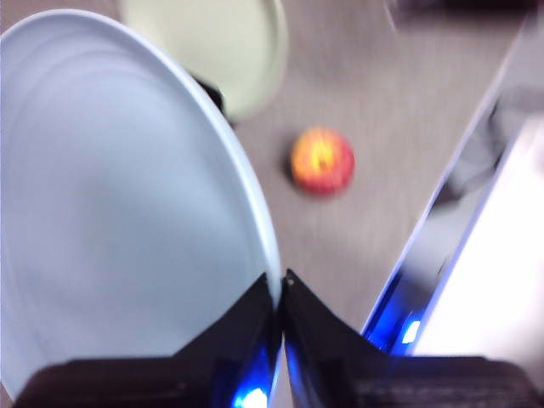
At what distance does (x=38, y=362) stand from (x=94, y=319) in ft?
0.141

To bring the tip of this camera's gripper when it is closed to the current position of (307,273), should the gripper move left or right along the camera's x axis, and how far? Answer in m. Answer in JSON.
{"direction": "right", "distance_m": 0.033}

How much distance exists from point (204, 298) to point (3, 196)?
12.8 cm

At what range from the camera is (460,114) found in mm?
507

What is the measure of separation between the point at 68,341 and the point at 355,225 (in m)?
0.327

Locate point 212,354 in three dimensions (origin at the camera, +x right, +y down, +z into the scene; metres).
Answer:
(-0.014, 0.031, 0.079)

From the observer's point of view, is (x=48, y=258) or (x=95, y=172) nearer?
(x=95, y=172)

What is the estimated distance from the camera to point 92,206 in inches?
7.27

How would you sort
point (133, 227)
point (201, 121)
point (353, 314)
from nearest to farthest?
1. point (201, 121)
2. point (133, 227)
3. point (353, 314)

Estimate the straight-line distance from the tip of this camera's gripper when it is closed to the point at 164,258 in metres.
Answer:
0.064

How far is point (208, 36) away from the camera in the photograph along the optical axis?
44.0cm

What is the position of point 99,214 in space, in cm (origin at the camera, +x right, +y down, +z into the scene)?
(-8.5, 0.5, 18.4)

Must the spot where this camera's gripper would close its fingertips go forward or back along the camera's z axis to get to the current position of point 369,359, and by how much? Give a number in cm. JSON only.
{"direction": "back", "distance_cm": 7.5}

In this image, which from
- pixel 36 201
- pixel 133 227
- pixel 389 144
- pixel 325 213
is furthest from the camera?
pixel 389 144

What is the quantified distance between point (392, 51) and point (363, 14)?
2.89 inches

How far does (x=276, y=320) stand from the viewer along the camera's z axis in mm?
119

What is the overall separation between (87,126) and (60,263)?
77 mm

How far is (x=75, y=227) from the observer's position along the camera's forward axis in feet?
0.632

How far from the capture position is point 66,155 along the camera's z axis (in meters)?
0.183

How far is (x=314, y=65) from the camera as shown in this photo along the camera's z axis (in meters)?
0.534

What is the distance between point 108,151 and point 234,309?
0.355 feet

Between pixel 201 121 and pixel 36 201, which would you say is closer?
pixel 201 121

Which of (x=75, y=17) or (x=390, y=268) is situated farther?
(x=390, y=268)

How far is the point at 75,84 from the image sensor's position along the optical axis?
0.549 feet

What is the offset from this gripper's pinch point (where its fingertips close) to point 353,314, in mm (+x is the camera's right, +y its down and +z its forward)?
(82, 94, 289)

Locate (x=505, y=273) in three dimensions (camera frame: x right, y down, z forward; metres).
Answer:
(0.257, 0.078, 0.439)

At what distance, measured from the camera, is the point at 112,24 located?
0.146 m
